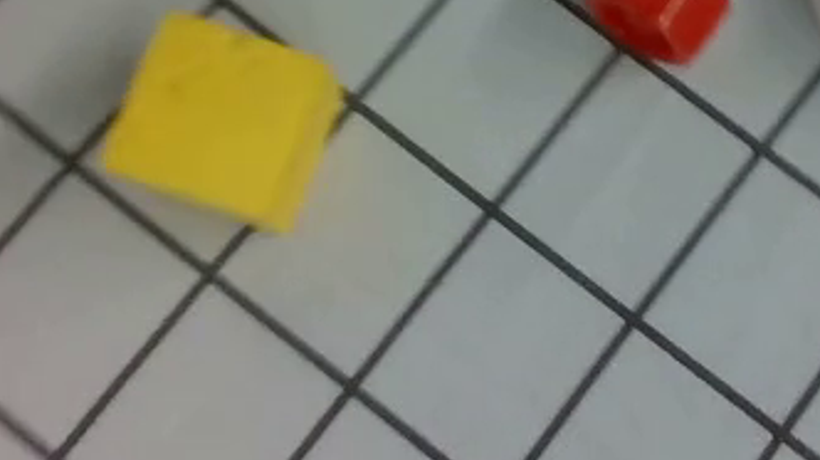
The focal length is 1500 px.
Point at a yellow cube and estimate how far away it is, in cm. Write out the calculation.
Location: (225, 117)
Opposite edges: (132, 85), (320, 154)
Size in the image = sqrt((320 - 132)**2 + (154 - 85)**2) = 200 px
True size ~ 4.1 cm
Distance = focal length * true size / size in the image = 1500 * 4.1 / 200 = 30.7 cm
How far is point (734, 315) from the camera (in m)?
0.332
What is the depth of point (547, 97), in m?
0.345
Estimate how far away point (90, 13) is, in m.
0.347
